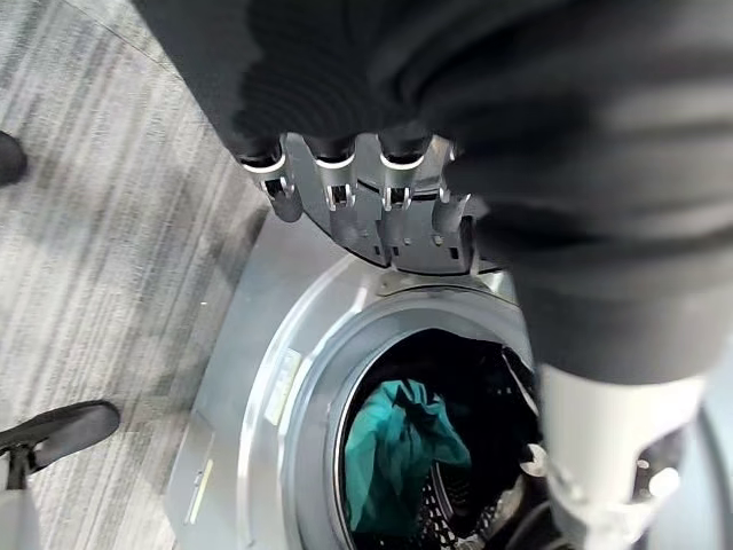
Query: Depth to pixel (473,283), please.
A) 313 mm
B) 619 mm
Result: A
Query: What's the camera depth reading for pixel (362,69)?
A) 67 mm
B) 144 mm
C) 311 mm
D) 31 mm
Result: A
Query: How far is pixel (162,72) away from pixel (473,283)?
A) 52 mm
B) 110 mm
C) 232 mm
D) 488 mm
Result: D
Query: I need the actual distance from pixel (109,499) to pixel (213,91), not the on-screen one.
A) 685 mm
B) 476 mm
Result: A
